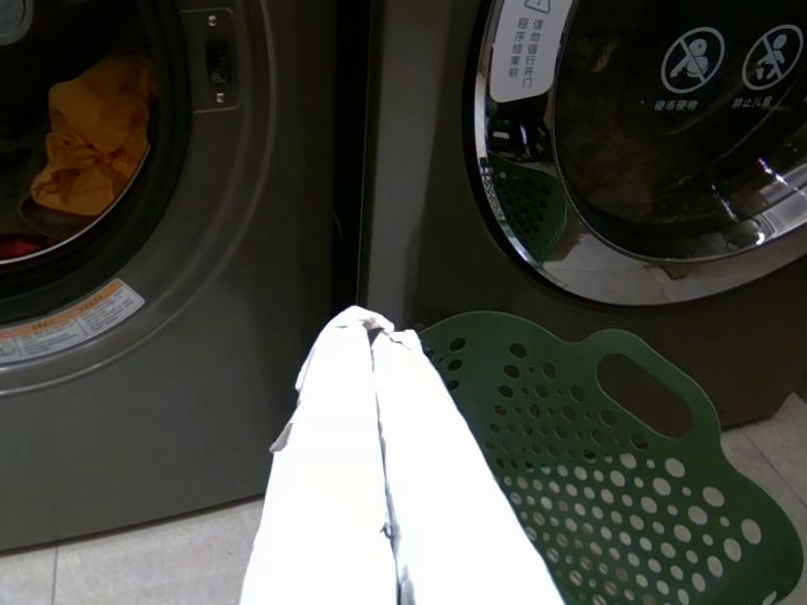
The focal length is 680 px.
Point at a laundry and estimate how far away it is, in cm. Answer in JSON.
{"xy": [91, 133], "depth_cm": 76.9}
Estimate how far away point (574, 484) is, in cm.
71.5
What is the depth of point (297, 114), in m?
0.547
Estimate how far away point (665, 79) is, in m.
0.556
